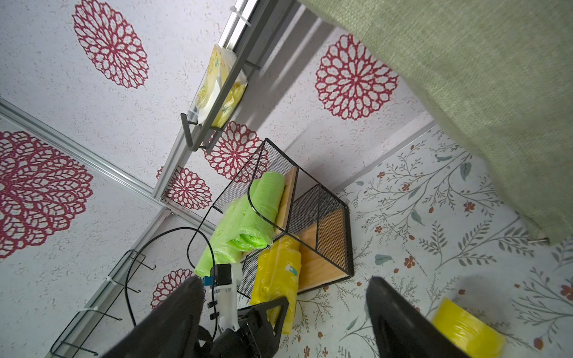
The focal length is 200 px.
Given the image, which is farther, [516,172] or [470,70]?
[516,172]

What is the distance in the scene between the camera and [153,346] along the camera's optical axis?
0.062 m

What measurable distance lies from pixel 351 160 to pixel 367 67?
0.221m

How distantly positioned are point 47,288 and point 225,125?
0.624 m

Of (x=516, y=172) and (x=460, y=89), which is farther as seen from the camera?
(x=516, y=172)

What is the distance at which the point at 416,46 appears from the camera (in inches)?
5.91

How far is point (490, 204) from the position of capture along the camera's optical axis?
26.3 centimetres

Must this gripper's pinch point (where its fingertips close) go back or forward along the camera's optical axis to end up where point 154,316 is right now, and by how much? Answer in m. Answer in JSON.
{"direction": "back", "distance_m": 0.027}

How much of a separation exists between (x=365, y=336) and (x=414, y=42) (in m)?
0.351

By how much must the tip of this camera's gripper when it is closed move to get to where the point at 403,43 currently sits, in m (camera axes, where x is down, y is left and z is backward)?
(-0.144, -0.090, -0.056)

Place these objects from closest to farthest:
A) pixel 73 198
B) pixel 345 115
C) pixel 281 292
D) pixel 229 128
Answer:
pixel 281 292 → pixel 345 115 → pixel 229 128 → pixel 73 198

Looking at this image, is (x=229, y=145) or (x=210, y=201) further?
(x=210, y=201)

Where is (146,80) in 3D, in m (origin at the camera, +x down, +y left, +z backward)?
(-0.227, 0.353, -0.514)

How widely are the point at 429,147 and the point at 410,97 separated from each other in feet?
0.392

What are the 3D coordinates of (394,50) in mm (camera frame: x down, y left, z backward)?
(-91, -86, -156)

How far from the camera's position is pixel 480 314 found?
0.217 m

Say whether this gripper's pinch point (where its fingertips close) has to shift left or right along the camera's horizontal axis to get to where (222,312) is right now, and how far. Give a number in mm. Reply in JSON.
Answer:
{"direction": "left", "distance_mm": 90}

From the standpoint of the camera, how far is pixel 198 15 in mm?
408

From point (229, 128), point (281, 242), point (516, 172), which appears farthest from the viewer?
point (229, 128)

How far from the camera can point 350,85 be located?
447 millimetres

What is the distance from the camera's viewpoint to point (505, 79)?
14.5 centimetres

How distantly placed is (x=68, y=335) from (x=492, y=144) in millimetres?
875

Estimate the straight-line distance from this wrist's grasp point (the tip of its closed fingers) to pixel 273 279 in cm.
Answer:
41.0

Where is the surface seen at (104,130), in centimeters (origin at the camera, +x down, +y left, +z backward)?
(-13.3, 58.0, -64.2)

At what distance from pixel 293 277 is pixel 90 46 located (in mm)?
705

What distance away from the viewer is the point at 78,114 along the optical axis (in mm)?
618

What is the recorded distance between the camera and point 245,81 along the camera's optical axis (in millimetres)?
371
